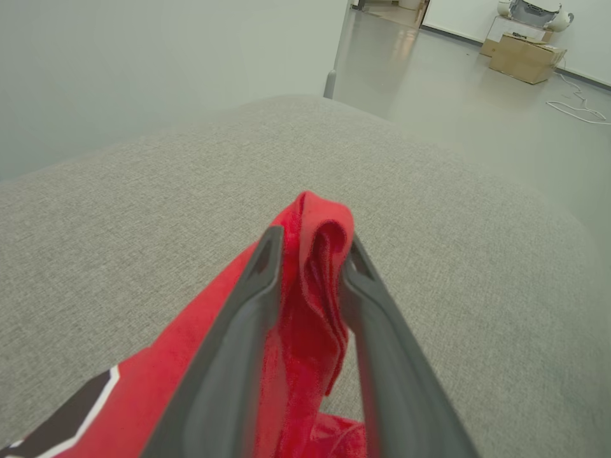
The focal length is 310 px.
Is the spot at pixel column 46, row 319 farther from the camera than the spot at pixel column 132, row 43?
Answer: No
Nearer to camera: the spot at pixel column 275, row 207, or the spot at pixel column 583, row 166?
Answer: spot at pixel column 275, row 207
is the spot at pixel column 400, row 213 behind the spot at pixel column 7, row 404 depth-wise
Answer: Yes
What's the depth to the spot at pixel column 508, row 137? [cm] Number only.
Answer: 227.2
